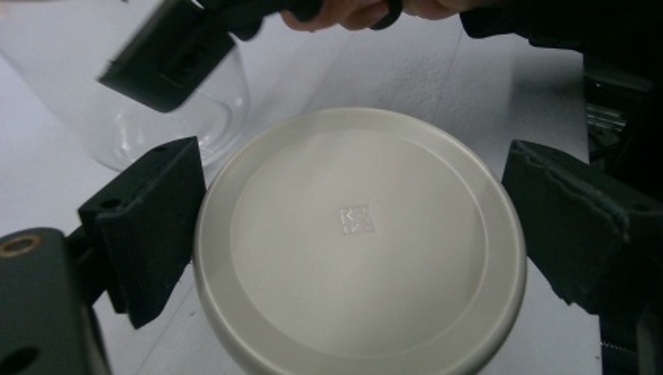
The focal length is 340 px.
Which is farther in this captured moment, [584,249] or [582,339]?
[582,339]

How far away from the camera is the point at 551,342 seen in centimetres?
16.6

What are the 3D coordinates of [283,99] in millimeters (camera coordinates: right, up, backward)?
(-37, 69, -263)

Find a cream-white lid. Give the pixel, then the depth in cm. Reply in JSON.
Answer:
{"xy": [360, 241], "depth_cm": 7.4}

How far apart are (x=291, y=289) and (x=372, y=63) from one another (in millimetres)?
258

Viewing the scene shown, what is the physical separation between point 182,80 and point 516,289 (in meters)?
0.11

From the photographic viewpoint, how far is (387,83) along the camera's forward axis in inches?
10.80

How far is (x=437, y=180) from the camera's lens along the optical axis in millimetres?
81

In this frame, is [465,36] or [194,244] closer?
[194,244]

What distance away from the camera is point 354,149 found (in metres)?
0.09

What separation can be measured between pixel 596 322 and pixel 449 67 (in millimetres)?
209

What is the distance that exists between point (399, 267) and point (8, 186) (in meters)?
0.27

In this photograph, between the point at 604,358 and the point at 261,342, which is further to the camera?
the point at 604,358

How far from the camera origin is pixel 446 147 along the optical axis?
84 millimetres

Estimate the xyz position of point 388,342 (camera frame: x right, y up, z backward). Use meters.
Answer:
(0.010, -0.029, -0.062)

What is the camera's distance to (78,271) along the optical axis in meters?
0.05

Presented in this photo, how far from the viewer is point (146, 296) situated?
6.3 cm

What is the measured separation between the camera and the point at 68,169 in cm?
22.8
